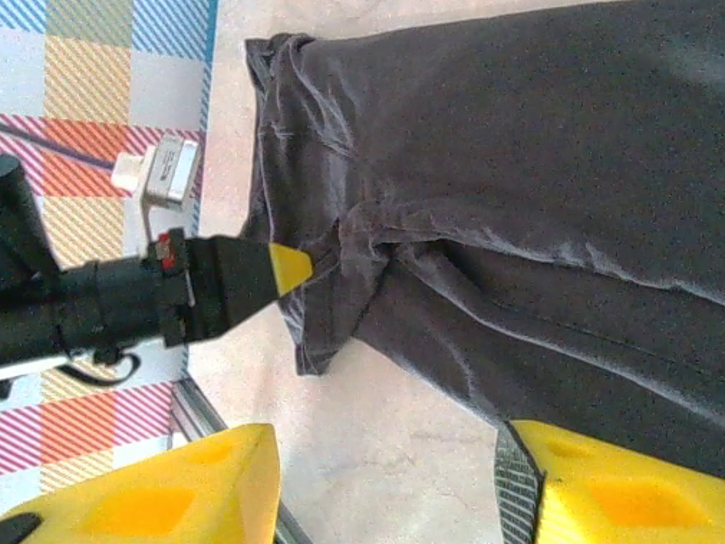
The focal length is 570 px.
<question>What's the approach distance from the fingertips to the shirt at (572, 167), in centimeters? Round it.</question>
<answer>20 centimeters</answer>
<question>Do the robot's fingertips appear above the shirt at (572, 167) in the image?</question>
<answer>No</answer>
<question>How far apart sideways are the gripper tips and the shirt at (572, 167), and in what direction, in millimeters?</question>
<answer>Right by 93 millimeters</answer>
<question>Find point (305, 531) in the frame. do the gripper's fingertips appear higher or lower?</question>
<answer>Higher</answer>
